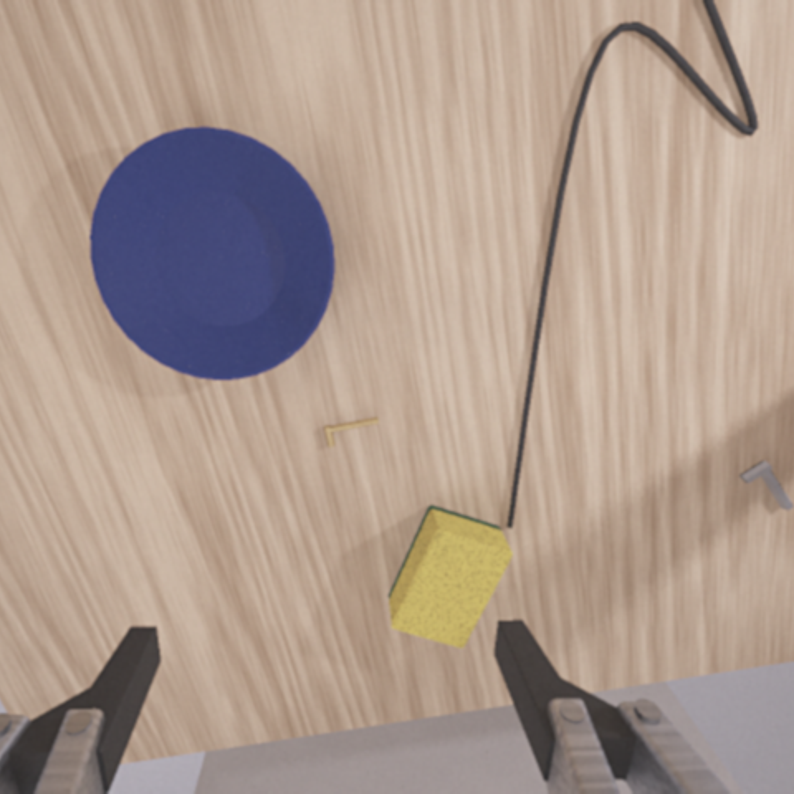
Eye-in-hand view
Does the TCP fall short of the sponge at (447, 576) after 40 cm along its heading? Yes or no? No.
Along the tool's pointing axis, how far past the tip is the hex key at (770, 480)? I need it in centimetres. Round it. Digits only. 24
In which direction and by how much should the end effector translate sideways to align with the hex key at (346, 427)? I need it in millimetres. 13 right
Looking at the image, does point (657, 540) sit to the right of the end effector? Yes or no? Yes.
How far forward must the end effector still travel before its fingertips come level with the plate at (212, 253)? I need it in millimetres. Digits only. 256
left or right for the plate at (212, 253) left
